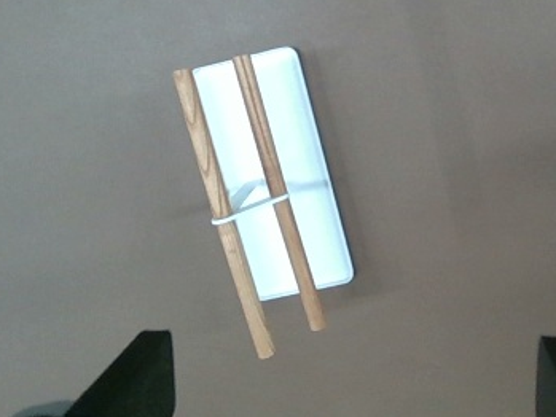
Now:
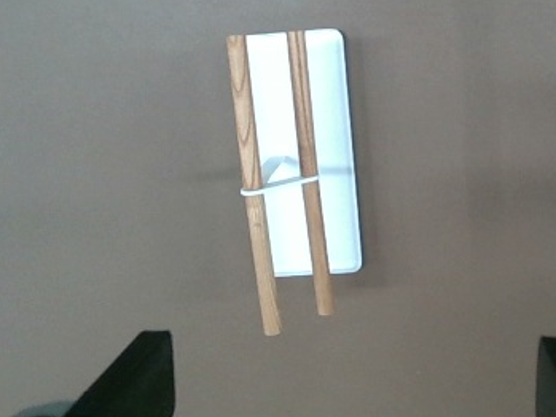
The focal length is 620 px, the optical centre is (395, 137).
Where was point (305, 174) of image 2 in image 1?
[274, 194]
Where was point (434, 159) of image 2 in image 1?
[407, 160]
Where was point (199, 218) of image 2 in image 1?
[188, 253]
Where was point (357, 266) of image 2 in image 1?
[349, 277]
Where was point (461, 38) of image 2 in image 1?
[413, 36]
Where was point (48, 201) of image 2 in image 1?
[40, 259]
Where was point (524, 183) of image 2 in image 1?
[501, 169]
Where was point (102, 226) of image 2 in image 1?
[96, 276]
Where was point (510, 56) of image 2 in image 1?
[465, 45]
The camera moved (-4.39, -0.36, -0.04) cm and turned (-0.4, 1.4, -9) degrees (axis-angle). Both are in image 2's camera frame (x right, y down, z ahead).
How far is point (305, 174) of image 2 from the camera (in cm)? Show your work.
Same point in image 1: (274, 194)
Lens distortion: small
Corrected for the turn = (274, 194) rotated by (0.4, -1.4, 9) degrees = (251, 169)
Parallax in x = 251 - 305 = -54 px
Pixels from centre = 251 - 395 = -144 px
Depth = (focal length * move right - pixels from centre * move ahead) / parallax = (620 * (-4.39) - (-144) * (-0.04)) / (-54) = (-2721.8 - 5.76) / (-54) = -2727.56 / (-54) = 50.5 cm
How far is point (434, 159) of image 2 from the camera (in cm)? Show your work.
Same point in image 1: (407, 160)
Lens distortion: small
Corrected for the turn = (407, 160) rotated by (0.4, -1.4, 9) degrees = (389, 156)
Parallax in x = 389 - 434 = -45 px
Pixels from centre = 389 - 395 = -6 px
Depth = (focal length * move right - pixels from centre * move ahead) / parallax = (620 * (-4.39) - (-6) * (-0.04)) / (-45) = (-2721.8 - 0.24) / (-45) = -2722.04 / (-45) = 60.5 cm
